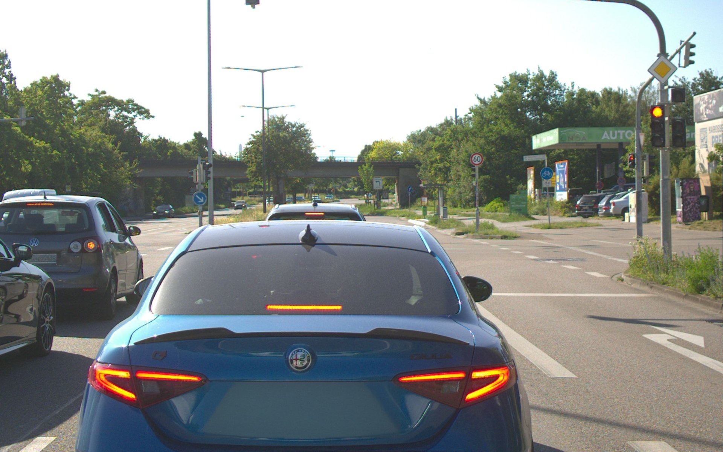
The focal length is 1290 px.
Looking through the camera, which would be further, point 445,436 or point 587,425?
point 587,425

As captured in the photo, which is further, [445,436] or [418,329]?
[418,329]

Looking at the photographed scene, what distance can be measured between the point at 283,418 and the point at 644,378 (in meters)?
7.47

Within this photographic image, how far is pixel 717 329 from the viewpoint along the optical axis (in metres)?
16.2

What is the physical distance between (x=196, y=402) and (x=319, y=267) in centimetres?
83

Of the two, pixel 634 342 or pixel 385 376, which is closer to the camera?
pixel 385 376

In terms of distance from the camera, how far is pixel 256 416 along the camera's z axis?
4595 millimetres

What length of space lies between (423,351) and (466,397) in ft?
0.84

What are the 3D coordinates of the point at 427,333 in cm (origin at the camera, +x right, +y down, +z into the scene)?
(26, 42, 491)

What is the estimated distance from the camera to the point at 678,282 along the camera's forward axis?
72.8 ft

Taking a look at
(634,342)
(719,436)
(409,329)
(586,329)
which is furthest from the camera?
(586,329)

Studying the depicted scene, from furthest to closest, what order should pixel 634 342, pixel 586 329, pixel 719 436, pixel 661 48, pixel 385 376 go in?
pixel 661 48
pixel 586 329
pixel 634 342
pixel 719 436
pixel 385 376

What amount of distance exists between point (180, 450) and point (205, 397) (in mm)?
231

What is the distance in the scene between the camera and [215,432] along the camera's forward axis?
461 centimetres

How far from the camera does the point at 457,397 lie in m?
4.69

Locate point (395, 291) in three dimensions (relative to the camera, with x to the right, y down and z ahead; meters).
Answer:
(0.15, 0.28, 5.16)

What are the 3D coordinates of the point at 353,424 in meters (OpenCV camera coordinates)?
(-0.02, 0.71, 4.57)

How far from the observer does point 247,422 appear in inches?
183

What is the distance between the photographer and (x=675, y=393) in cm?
1046

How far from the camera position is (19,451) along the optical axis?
7.83m

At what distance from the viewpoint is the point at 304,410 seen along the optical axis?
459cm

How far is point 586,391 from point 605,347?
335cm

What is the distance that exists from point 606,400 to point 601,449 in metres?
2.03
